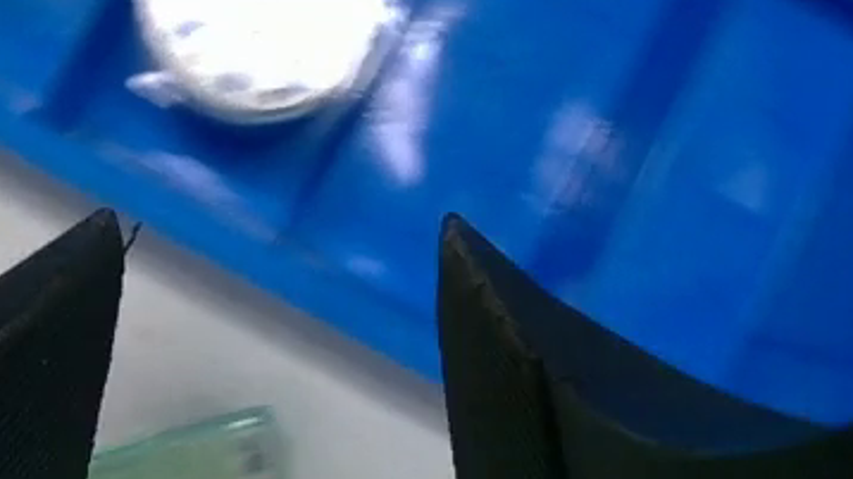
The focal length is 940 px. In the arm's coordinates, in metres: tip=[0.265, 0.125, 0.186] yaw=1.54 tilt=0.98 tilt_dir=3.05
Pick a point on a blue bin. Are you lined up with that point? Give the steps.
Blue bin: pixel (613, 34)
Going straight down, the gripper lands at: (259, 227)
Error right in the image: about 0.127 m
Error up in the image: about 0.068 m
Image right, in the arm's axes = (cos(yaw), sin(yaw)) = (cos(1.54), sin(1.54)) = (0.031, 1.000)
Image up, in the arm's axes = (-sin(yaw), cos(yaw)) = (-1.000, 0.031)
Move = error right * image right + error up * image up = 0.127 * (0.031, 1.000) + 0.068 * (-1.000, 0.031) = (-0.064, 0.129) m
Target = tip + move = (0.265, 0.125) + (-0.064, 0.129) = (0.201, 0.254) m
Distance to move = sqrt((-0.064)^2 + 0.129^2) = 0.144 m
Lined up (within 0.02 m)? 0.144 >= 0.02, so no
